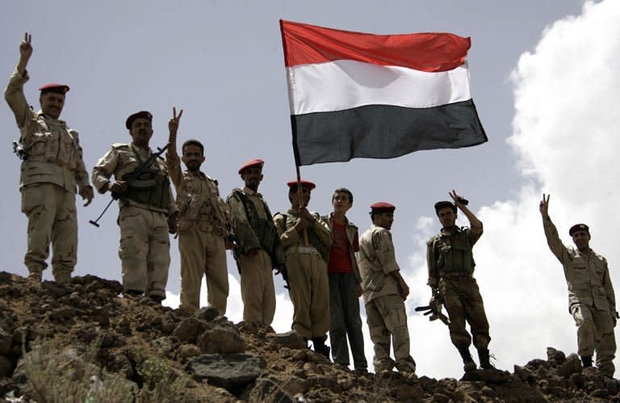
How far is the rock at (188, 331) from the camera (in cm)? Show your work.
Endpoints: (197, 318), (179, 341)
True span ~ 25.5 cm
Apparent span = sqrt((197 - 179)**2 + (341 - 318)**2) = 29 px
Focal length ~ 1000 px
Depth = focal length * true span / apparent span = 1000 * 25.5 / 29 = 879.3 cm
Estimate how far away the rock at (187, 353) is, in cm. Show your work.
Endpoints: (177, 356), (200, 350)
True span ~ 20.6 cm
Apparent span = sqrt((200 - 177)**2 + (356 - 350)**2) = 24 px
Depth = focal length * true span / apparent span = 1000 * 20.6 / 24 = 858.3 cm
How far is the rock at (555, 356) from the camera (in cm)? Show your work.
Endpoints: (546, 355), (565, 355)
True span ~ 24.4 cm
Apparent span = 565 - 546 = 19 px
Depth = focal length * true span / apparent span = 1000 * 24.4 / 19 = 1284.2 cm
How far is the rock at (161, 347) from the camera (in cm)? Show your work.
Endpoints: (152, 345), (174, 345)
True span ~ 19.0 cm
Apparent span = 174 - 152 = 22 px
Depth = focal length * true span / apparent span = 1000 * 19.0 / 22 = 863.6 cm
